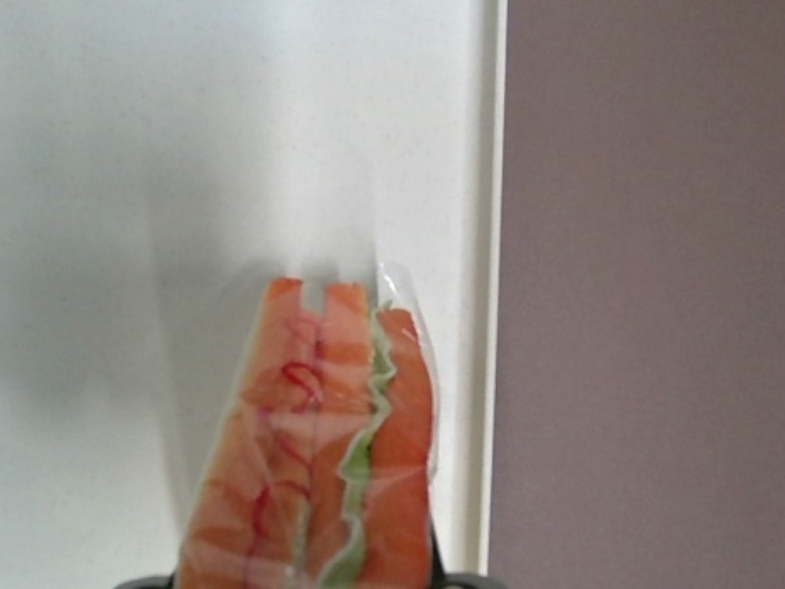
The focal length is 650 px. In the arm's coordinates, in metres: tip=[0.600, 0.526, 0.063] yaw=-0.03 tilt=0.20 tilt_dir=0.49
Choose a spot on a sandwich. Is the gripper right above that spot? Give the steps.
Sandwich: at (315, 474)
Spot straight below the gripper: (323, 537)
Gap right in the image ≈ -0.004 m
Gap up in the image ≈ 0.022 m
Image right, in the arm's axes = (cos(yaw), sin(yaw)) = (cos(-0.03), sin(-0.03)) = (1.000, -0.030)
Image up, in the arm's axes = (-sin(yaw), cos(yaw)) = (0.030, 1.000)
Move = gap right × image right + gap up × image up = -0.004 × (1.000, -0.030) + 0.022 × (0.030, 1.000) = (-0.003, 0.022) m
Goal = tip + move = (0.600, 0.526) + (-0.003, 0.022) = (0.597, 0.548) m
Length of the move = √((-0.003)² + 0.022²) = 0.022 m
Lined up (within 0.02 m)? 0.022 ≥ 0.02, so no
